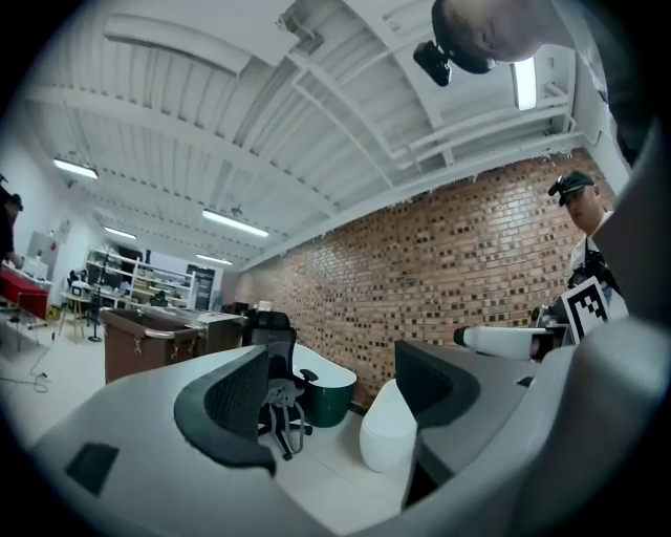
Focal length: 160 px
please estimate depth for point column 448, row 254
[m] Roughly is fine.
1.29 metres

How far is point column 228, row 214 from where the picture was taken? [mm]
2936 millimetres

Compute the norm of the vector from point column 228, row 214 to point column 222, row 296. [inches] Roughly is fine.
149 inches

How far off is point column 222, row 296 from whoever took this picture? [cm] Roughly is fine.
527 centimetres

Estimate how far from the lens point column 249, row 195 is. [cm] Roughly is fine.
240 centimetres

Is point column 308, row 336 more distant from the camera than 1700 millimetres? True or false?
true

